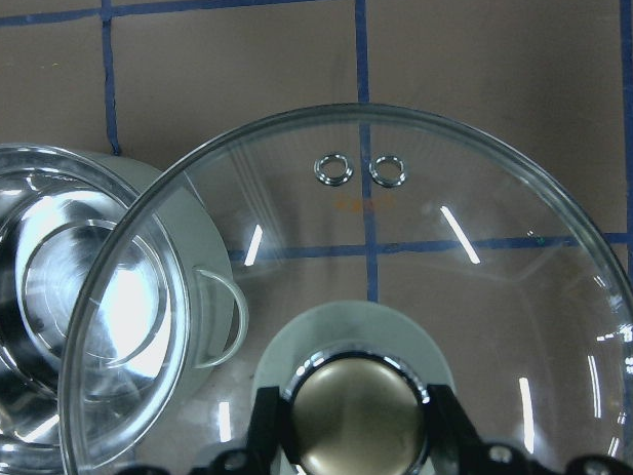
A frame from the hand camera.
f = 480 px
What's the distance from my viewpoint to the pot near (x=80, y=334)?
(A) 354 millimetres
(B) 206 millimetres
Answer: (B) 206 millimetres
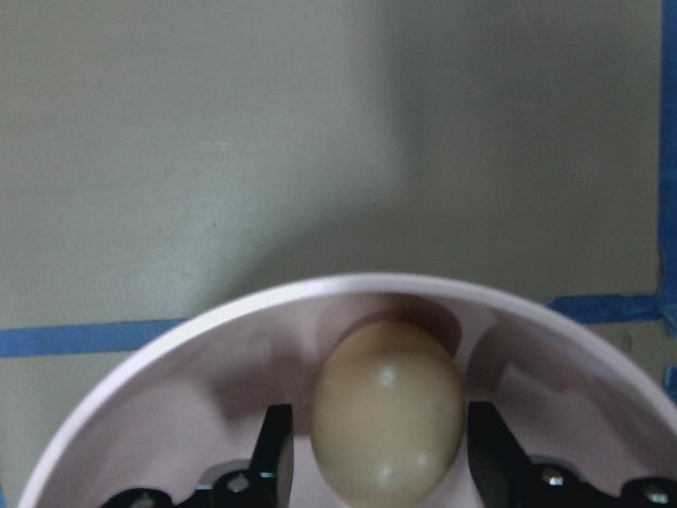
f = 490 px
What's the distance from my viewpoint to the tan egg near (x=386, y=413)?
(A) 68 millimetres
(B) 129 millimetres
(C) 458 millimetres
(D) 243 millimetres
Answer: (B) 129 millimetres
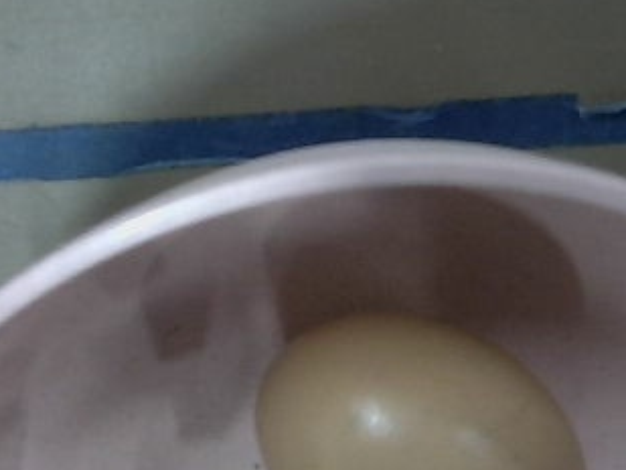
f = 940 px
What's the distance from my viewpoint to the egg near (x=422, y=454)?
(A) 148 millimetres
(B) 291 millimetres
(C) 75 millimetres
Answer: (A) 148 millimetres
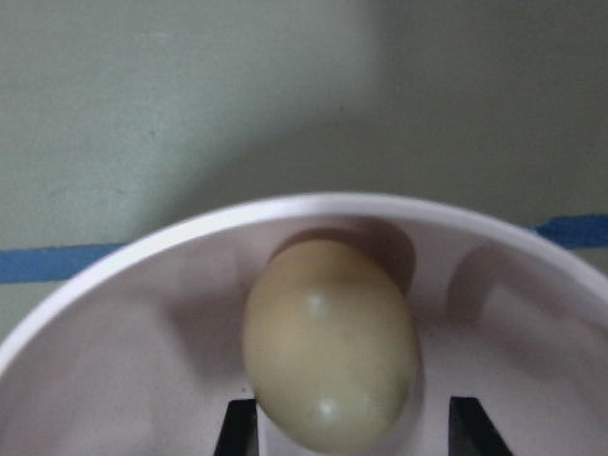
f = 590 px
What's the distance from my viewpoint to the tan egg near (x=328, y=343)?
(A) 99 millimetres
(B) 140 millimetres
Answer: (B) 140 millimetres
